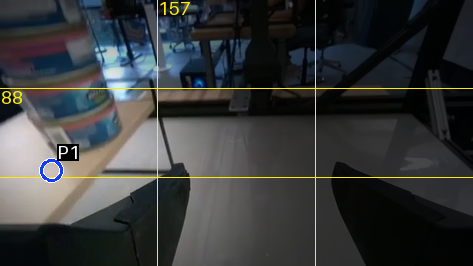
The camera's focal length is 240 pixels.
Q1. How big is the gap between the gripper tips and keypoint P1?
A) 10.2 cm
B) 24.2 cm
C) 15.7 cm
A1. B

